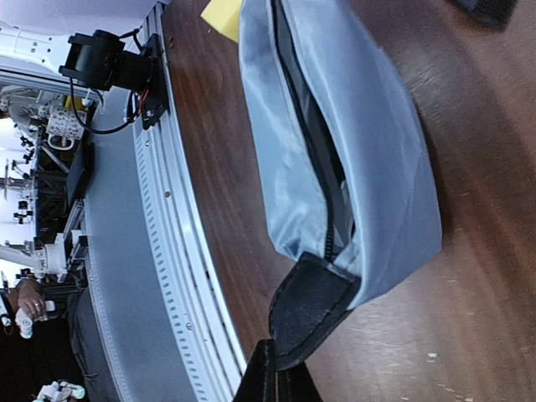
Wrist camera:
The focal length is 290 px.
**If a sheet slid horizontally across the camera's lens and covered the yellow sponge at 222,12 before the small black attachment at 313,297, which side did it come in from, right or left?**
Left

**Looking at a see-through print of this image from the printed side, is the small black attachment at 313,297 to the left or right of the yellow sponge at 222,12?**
Right

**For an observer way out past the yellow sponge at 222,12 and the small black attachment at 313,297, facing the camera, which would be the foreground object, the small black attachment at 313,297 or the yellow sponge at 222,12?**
The yellow sponge

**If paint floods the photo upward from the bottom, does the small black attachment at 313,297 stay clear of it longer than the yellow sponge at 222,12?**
No

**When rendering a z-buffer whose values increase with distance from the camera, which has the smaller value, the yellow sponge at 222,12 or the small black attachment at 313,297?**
The small black attachment

